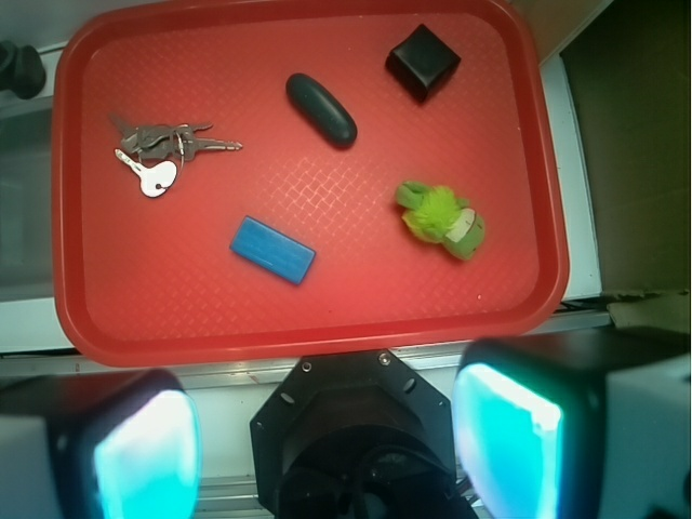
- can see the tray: true
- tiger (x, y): not found
